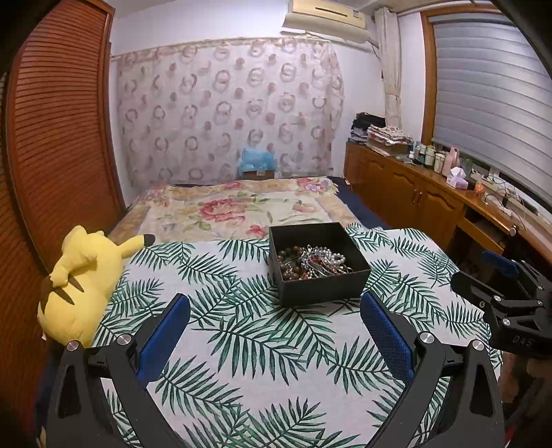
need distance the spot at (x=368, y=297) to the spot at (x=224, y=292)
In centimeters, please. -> 24.7 cm
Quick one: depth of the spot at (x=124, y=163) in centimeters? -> 171.4 cm
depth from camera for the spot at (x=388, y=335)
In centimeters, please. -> 7.6 cm
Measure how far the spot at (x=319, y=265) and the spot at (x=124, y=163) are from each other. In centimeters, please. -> 230.3 cm
